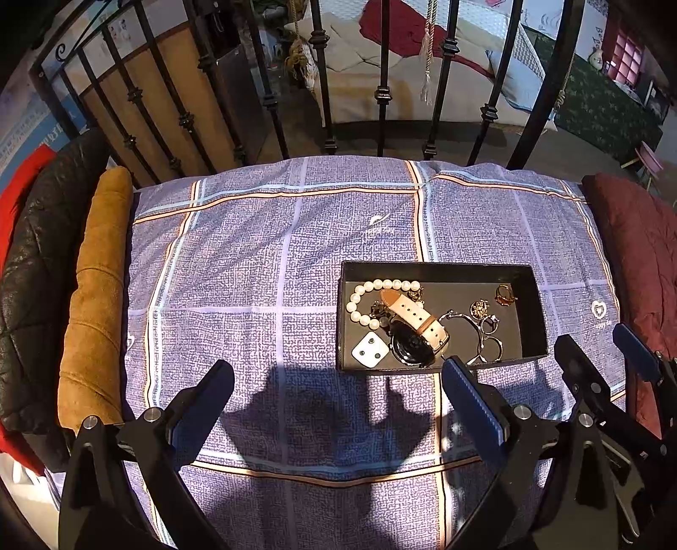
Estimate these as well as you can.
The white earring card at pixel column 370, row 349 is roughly 2.9 cm across.
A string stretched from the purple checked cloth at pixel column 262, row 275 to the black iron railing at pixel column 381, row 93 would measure 41.9 cm.
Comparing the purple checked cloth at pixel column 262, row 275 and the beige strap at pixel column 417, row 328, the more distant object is the purple checked cloth.
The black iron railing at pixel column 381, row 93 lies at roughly 40.0 cm from the camera.
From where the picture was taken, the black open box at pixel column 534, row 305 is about 20.9 cm away.
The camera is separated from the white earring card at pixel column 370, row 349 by 23.3 cm.
